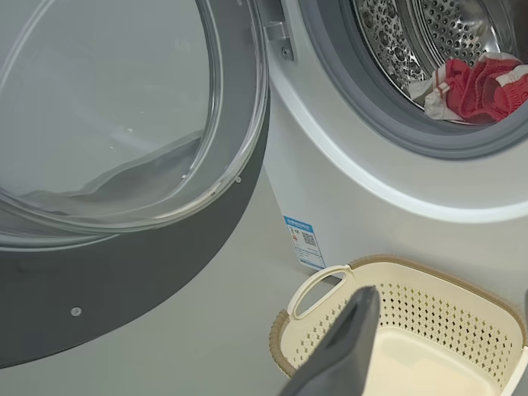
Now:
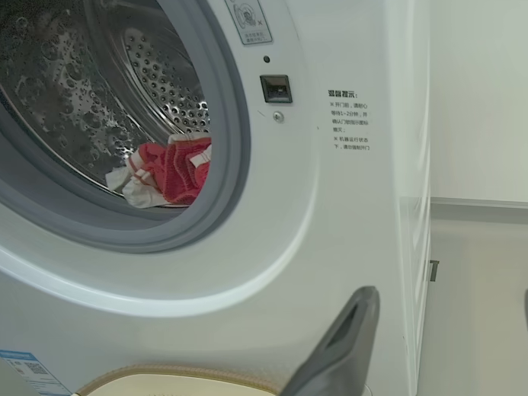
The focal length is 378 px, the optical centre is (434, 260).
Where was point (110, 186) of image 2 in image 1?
[411, 95]
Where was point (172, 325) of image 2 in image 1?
[436, 227]
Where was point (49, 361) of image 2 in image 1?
[320, 235]
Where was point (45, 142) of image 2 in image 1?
[368, 47]
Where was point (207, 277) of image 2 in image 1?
[483, 191]
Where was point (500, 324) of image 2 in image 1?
out of view
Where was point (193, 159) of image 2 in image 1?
[500, 78]
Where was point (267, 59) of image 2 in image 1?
out of view
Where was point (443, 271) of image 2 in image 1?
out of view
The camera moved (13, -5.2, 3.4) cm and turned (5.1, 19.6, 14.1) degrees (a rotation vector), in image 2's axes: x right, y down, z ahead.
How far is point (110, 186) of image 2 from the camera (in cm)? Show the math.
In image 1: (411, 95)
Lens distortion: too large to triangulate
Depth ≈ 41.6 cm
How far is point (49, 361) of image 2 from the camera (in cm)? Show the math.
In image 1: (320, 235)
Lens distortion: too large to triangulate
Depth ≈ 46.3 cm
